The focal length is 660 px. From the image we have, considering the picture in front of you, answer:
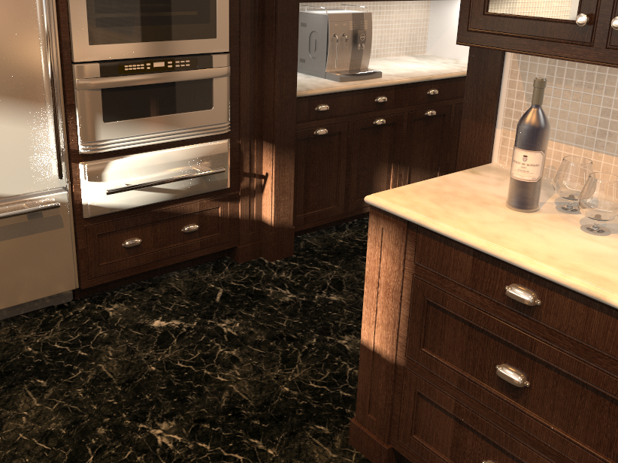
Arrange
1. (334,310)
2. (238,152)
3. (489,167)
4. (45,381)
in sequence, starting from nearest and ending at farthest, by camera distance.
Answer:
(489,167), (45,381), (334,310), (238,152)

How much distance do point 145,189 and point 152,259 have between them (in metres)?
0.38

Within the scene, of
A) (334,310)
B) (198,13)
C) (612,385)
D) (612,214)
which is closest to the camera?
(612,385)

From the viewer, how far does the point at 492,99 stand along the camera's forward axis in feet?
7.50

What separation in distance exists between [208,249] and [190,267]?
162mm

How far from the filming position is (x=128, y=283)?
131 inches

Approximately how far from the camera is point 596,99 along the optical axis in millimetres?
2011

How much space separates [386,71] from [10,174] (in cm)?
238

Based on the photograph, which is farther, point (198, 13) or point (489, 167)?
point (198, 13)

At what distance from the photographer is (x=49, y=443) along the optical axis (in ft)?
7.50

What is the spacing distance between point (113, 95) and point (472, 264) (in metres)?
1.79

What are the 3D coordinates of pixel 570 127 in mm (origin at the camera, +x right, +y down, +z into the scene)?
(829, -331, 2101)

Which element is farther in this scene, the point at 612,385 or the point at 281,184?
the point at 281,184

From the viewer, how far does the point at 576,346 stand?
1577 mm

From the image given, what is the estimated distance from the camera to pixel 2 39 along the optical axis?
249cm

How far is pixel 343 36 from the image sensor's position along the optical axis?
3.78 meters

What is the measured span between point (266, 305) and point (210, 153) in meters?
0.79

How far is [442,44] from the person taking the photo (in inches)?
191

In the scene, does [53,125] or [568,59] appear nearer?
[568,59]

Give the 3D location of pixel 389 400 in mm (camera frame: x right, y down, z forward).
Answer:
(253, 530, 2142)

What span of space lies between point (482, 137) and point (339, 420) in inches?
44.8

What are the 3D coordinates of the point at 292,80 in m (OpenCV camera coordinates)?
(-0.09, -0.76, 3.31)

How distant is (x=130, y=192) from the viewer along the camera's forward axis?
303 cm
